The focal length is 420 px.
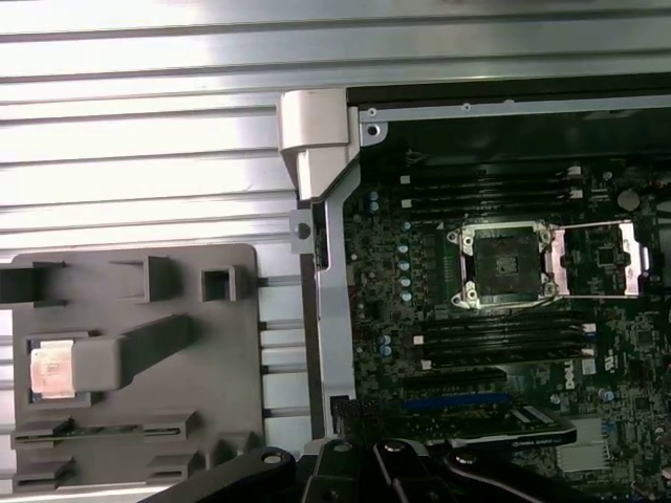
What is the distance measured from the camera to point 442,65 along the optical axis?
0.390m

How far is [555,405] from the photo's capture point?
1.195 ft

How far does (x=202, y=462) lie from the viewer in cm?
36.5

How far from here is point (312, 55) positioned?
0.388m

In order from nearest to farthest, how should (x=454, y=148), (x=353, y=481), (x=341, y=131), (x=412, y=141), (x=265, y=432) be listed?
1. (x=353, y=481)
2. (x=341, y=131)
3. (x=412, y=141)
4. (x=454, y=148)
5. (x=265, y=432)

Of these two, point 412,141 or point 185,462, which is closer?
point 412,141

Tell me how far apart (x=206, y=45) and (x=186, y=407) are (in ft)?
1.091

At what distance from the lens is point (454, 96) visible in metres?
0.216

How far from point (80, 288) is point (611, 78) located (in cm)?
42.3

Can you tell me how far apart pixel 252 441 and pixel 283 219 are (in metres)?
0.201

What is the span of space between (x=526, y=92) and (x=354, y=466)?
204 millimetres

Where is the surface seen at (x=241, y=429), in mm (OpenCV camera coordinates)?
(-82, 155, 371)

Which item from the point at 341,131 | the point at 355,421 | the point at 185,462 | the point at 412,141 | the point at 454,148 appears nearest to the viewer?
the point at 355,421

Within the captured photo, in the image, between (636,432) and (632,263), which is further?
(636,432)

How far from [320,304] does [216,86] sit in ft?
0.879

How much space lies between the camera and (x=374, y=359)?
36.1 centimetres

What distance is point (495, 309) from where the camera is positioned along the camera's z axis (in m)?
0.363

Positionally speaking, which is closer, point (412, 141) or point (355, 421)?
point (355, 421)

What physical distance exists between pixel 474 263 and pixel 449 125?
16.3 cm

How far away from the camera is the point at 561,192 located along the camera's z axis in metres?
0.363

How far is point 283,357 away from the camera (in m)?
0.379

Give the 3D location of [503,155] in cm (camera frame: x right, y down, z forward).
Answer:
(14.2, -8.4, 34.6)

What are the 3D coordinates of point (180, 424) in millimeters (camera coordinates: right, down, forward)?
(-128, 142, 347)
